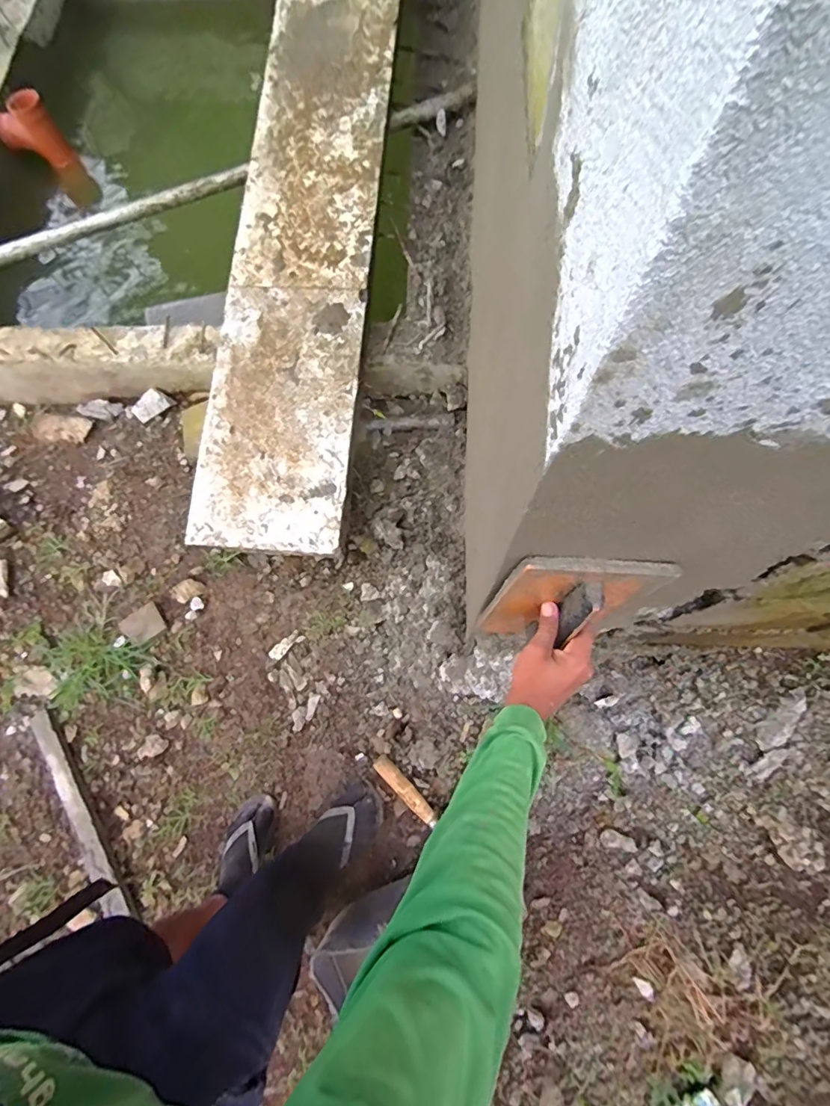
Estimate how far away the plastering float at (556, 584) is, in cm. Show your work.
Opposite edges: (483, 610), (680, 573)
Actual span ≈ 23.6 cm
Span in the image = √((680 - 483)² + (610 - 573)²) = 200 px
Focal length ≈ 490 px
Depth = focal length × actual span / span in the image = 490 × 23.6 / 200 = 57.8 cm
